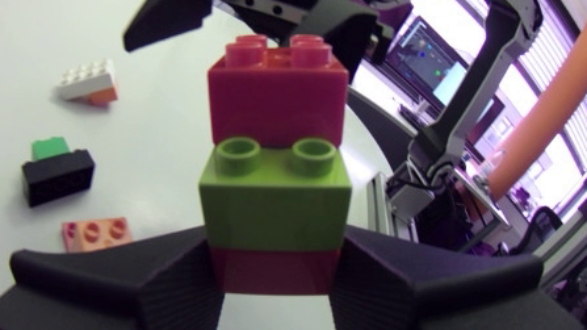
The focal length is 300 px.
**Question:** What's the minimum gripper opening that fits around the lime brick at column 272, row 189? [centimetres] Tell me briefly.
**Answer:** The real-world width of the lime brick at column 272, row 189 is close to 3.5 centimetres.

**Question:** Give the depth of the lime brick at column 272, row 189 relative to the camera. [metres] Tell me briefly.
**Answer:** Measured from the camera, the lime brick at column 272, row 189 is 0.068 metres away.

